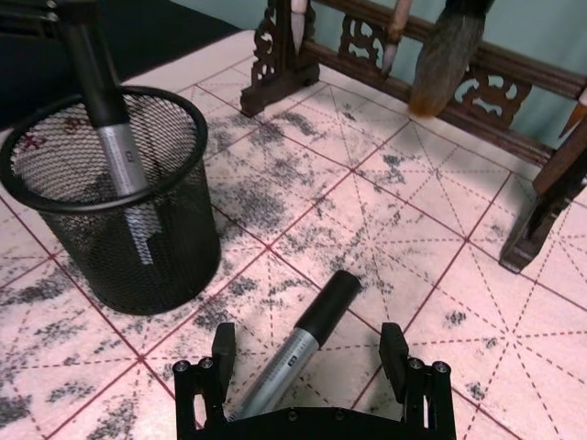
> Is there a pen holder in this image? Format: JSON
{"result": true}
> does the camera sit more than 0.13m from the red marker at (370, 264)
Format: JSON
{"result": null}
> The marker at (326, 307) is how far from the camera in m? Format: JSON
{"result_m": 0.202}
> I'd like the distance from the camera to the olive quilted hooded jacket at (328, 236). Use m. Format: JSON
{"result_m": null}
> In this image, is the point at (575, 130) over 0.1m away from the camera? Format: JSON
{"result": true}
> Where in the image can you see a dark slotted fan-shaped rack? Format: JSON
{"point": null}
